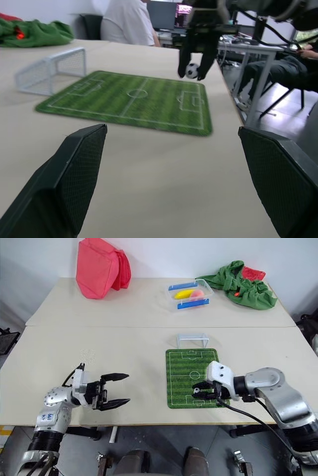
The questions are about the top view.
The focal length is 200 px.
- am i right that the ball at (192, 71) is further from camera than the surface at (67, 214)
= yes
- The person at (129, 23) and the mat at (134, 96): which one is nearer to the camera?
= mat
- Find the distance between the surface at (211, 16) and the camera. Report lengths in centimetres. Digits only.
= 27
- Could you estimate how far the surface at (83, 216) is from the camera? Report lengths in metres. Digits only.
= 0.07
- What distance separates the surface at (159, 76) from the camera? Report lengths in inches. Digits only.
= 16
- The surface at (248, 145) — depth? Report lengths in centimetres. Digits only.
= 9
